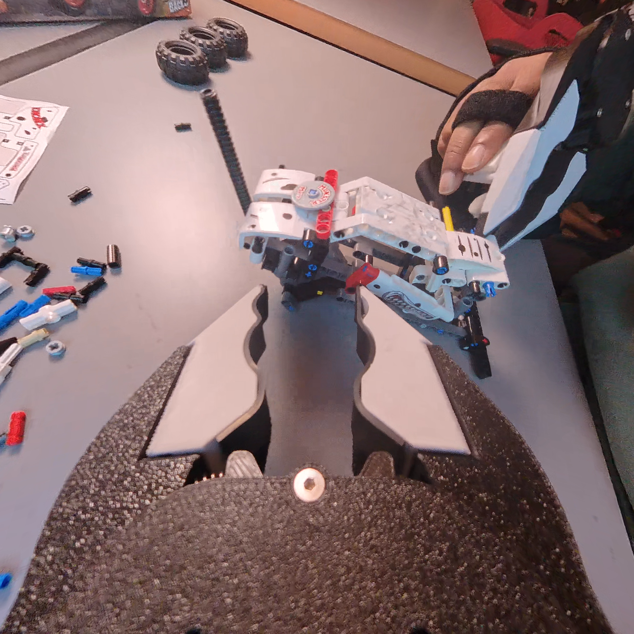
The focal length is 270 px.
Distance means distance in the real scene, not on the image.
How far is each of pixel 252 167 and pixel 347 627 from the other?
0.313m

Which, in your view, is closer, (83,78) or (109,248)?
(109,248)

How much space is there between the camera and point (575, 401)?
0.220 m

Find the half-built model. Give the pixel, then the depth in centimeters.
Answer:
(373,247), 15.8 centimeters

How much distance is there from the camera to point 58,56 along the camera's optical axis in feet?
0.939

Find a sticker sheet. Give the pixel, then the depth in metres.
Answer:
[20, 147], 0.214 metres

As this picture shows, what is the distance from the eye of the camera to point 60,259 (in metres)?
0.179

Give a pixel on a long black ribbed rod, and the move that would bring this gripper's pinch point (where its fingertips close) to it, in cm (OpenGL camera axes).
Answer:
(226, 147), offset (-4.0, 6.1, 3.4)

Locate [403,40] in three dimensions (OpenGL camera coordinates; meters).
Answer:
(0.159, 0.511, -0.491)

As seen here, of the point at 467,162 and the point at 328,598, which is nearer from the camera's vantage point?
the point at 328,598

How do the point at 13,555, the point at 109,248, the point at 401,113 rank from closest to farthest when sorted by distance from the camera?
the point at 13,555 < the point at 109,248 < the point at 401,113

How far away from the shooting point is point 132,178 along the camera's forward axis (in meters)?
0.228

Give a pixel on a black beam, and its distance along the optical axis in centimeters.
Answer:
(478, 343), 20.6 centimeters

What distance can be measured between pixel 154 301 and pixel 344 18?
616mm

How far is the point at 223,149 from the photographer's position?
11.7 cm

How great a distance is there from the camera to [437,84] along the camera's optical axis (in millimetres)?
498

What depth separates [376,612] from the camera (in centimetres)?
3.8

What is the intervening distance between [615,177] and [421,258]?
0.290 m

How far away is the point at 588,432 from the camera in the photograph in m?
0.208

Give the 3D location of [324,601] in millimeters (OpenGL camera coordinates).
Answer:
(1, -42, -39)

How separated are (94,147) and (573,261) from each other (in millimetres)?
553

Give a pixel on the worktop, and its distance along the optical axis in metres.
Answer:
[308,113], 0.350 metres
